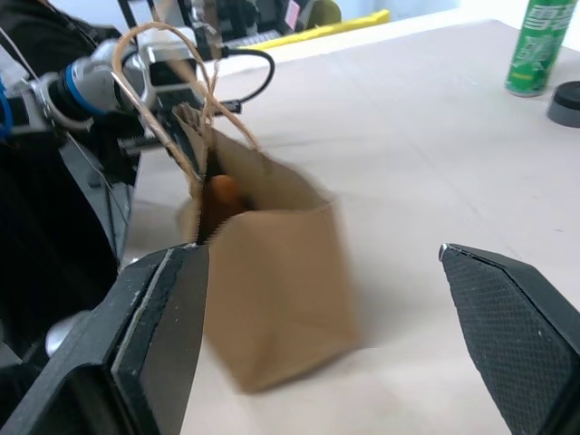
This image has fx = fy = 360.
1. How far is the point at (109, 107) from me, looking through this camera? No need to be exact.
Close to 0.41 m.
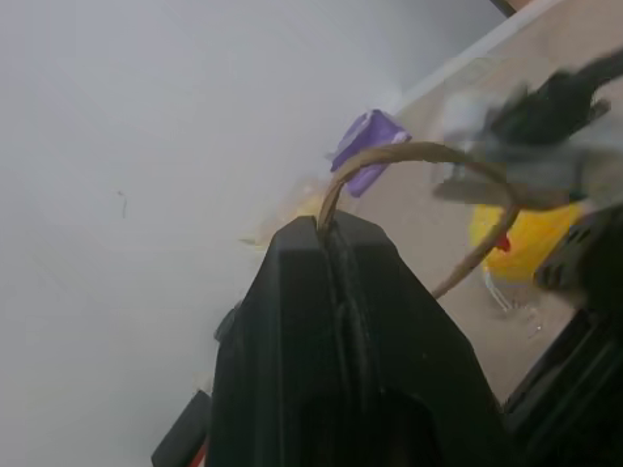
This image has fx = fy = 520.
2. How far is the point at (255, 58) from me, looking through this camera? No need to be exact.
Close to 0.82 m.
